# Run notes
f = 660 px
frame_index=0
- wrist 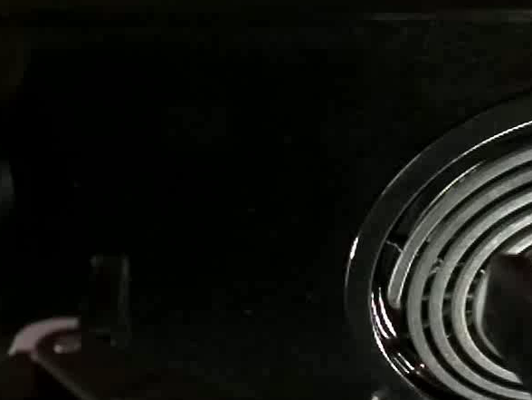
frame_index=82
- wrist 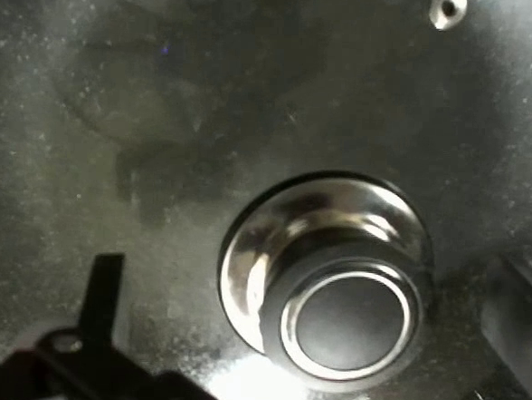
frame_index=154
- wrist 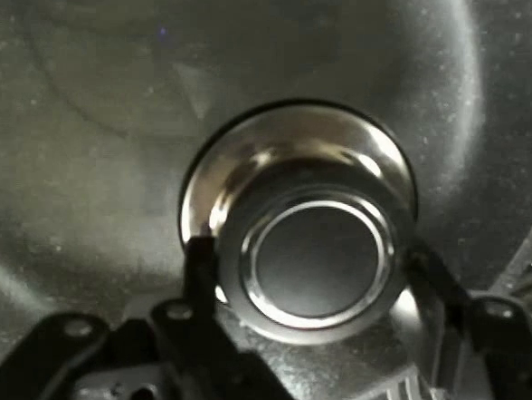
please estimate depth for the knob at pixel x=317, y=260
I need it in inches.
6.7 inches
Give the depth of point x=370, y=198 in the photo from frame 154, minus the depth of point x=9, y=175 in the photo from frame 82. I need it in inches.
-2.1 inches
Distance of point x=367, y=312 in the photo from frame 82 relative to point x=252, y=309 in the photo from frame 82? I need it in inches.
1.3 inches
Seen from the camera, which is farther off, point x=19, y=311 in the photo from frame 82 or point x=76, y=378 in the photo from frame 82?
point x=19, y=311 in the photo from frame 82
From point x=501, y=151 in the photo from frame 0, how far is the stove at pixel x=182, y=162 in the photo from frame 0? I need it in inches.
6.3 inches
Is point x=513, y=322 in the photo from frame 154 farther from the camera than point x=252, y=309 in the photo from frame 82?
no
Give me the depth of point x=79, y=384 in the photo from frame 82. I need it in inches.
4.0 inches
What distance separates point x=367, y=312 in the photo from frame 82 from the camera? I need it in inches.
6.7 inches
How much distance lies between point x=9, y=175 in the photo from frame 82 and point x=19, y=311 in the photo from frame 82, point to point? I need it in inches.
2.0 inches
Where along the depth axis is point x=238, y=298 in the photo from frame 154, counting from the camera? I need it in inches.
6.8 inches
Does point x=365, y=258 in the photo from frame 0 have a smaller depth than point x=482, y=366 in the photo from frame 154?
no
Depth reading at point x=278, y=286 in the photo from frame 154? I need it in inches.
6.7 inches
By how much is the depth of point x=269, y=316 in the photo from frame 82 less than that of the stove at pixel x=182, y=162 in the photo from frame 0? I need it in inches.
6.9 inches
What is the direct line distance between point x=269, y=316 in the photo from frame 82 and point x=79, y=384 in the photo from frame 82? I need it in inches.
3.0 inches
